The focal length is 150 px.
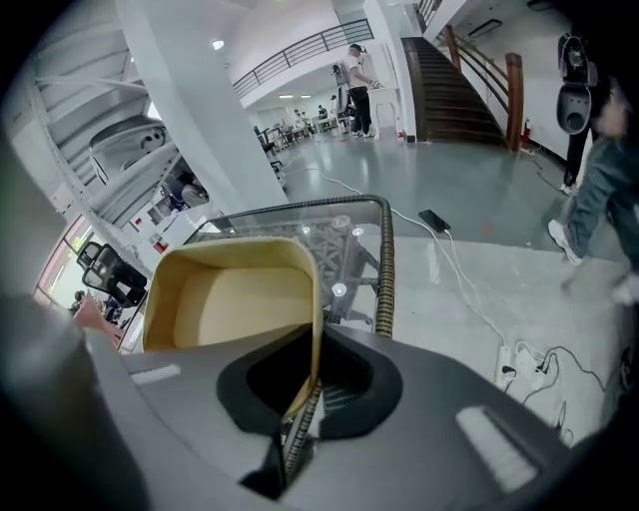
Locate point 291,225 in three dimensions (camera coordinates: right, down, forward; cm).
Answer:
(-5.5, -6.0, 31.7)

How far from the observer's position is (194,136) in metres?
0.365

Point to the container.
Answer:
[235,298]

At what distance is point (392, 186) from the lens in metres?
0.904

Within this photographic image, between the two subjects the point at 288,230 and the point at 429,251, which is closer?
the point at 288,230

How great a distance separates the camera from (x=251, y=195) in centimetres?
59.4

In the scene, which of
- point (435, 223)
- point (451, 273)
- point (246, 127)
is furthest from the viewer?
point (435, 223)

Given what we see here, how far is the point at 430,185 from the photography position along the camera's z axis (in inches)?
31.11

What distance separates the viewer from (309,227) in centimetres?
28.2

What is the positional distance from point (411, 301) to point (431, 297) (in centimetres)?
7.1

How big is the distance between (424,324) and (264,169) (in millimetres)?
876

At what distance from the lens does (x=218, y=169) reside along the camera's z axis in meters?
0.459

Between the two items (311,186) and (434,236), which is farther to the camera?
(311,186)

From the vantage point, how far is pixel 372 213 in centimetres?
25.7

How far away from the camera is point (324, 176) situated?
1388mm

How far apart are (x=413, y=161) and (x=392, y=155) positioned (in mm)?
295

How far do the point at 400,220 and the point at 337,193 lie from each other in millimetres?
544

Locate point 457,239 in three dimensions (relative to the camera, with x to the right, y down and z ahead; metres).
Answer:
(0.588, -0.058, 0.496)
